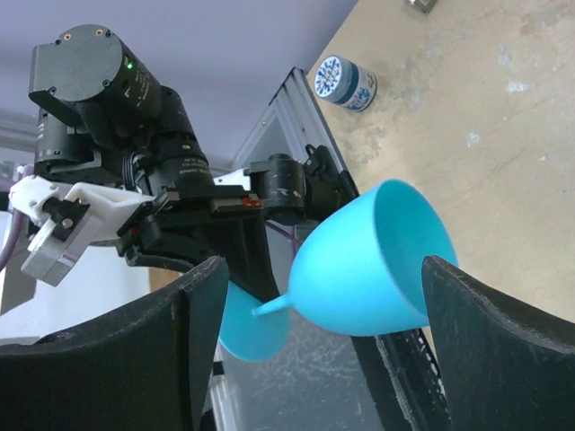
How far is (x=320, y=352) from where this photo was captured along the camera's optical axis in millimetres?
606

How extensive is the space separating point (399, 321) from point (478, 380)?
0.109 meters

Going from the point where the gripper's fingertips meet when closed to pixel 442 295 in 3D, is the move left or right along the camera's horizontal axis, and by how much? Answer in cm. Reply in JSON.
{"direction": "right", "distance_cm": 3.5}

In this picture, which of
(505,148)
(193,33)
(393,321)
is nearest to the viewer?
(393,321)

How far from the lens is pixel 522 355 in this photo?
6.8 centimetres

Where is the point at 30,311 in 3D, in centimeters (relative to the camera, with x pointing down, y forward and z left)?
(55.2, 238.0, 146.6)

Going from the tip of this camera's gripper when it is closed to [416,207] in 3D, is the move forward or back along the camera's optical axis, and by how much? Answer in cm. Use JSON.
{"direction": "forward", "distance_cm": 8.5}

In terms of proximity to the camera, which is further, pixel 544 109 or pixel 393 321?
pixel 544 109

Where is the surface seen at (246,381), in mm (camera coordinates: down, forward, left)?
(327, 774, 79)

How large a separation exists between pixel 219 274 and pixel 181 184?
18.4 cm

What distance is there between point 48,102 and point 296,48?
516mm

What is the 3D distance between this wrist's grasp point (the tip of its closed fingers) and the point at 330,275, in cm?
6.3

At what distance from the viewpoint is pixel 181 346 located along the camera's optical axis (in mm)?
105

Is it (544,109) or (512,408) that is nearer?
(512,408)

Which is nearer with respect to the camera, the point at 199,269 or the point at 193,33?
the point at 199,269

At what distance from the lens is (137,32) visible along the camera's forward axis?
0.626 metres

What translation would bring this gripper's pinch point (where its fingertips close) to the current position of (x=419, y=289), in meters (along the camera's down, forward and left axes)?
(0.026, 0.074, -0.063)

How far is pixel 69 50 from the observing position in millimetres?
283

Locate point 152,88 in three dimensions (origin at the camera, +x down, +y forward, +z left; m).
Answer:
(-0.095, 0.304, 0.100)

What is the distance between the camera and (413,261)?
0.237 meters

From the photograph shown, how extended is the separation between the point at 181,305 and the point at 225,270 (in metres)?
0.045

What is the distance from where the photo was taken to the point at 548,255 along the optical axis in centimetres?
35.5

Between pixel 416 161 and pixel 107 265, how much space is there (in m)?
2.667

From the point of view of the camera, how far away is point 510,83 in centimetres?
40.4

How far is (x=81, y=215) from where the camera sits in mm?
254

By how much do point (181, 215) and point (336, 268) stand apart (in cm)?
13.6

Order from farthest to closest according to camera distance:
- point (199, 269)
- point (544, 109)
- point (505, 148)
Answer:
1. point (505, 148)
2. point (544, 109)
3. point (199, 269)
